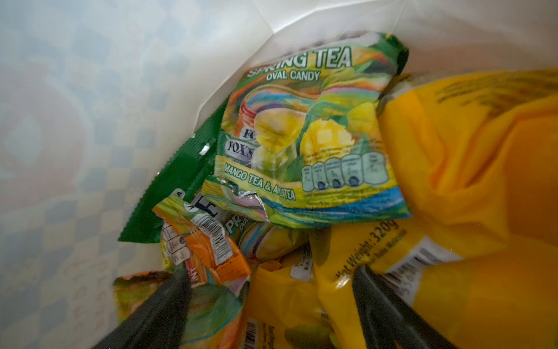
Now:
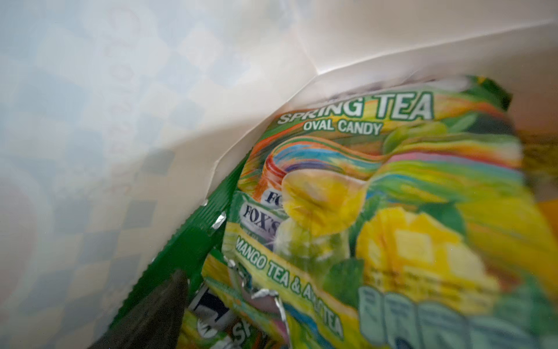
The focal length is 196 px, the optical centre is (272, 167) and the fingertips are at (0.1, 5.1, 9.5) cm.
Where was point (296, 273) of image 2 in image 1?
[268, 179]
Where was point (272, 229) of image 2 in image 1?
[249, 154]
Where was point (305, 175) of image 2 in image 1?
[269, 113]
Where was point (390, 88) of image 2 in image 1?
[327, 44]
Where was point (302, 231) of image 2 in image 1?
[271, 153]
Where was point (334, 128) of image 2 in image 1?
[287, 77]
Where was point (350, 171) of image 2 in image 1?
[300, 107]
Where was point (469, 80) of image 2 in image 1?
[379, 36]
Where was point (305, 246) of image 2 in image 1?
[273, 163]
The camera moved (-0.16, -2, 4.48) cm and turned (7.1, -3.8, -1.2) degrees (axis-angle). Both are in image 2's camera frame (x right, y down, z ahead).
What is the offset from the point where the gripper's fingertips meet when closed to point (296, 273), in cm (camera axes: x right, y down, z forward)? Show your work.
Match in image 1: (268, 179)
Lens distortion: small
Without the rotation = (268, 179) rotated by (-7.1, 3.8, 1.2) degrees = (281, 204)
Parallax in y = 204 − 273 = -69 px
Pixels from centre = 204 − 167 = 37 px
Depth = (focal length × move down − pixels from centre × move ahead) / parallax = (196 × (-2) − 37 × 4.48) / (-69) = (-392 − 165.76) / (-69) = -557.76 / (-69) = 8.1 cm
Right of the camera ≈ 1.0 cm
Down from the camera ≈ 4.1 cm
Offset = (right, down, depth) − fingertips = (1.0, 4.1, 8.1) − (0.1, 5.1, 9.5) = (0.9, -1.0, -1.4) cm
Between the fingers? maybe
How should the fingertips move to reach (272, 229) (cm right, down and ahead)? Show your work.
Match in image 1: (249, 154)
Lens distortion: small, but non-square pixels can throw off triangulation
Depth by eye ≈ 9.0 cm
Right of the camera ≈ 0.0 cm
Down from the camera ≈ 2.6 cm
Offset = (right, down, depth) − fingertips = (0.0, 2.6, 9.0) − (0.1, 5.1, 9.5) = (-0.1, -2.5, -0.5) cm
Between the fingers? no
